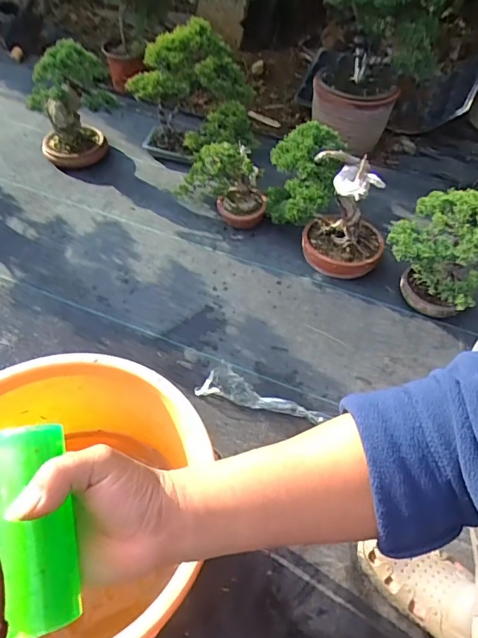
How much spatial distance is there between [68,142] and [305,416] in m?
0.915

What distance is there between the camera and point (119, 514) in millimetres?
311

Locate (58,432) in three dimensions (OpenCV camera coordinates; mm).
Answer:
(-128, 80, 329)

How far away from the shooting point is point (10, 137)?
50.28 inches

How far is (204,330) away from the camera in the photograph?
0.907m

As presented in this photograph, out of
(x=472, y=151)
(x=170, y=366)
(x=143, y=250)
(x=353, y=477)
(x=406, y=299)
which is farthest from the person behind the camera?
(x=472, y=151)

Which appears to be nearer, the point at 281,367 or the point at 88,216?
the point at 281,367

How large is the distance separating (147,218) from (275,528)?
2.970ft

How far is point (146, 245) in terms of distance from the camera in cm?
104.5

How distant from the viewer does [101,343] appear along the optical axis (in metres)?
0.865

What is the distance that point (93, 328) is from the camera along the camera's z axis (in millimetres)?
885

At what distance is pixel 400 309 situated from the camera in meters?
0.942

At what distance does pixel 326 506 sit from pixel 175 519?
0.344 feet

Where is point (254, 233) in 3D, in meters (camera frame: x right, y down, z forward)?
(0.037, -0.199, 1.078)

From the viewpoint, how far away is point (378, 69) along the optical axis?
4.390 feet

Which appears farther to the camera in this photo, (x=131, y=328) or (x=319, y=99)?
(x=319, y=99)

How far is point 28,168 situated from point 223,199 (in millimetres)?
522

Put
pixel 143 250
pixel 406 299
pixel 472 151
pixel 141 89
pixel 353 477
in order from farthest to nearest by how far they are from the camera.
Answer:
1. pixel 472 151
2. pixel 141 89
3. pixel 143 250
4. pixel 406 299
5. pixel 353 477

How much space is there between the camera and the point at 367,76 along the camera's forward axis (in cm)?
129.7

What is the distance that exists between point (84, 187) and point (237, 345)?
24.45 inches

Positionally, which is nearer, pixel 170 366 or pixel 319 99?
pixel 170 366

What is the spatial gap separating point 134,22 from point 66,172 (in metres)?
0.673

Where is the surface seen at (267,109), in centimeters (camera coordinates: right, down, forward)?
(9.7, -71.3, 158.2)
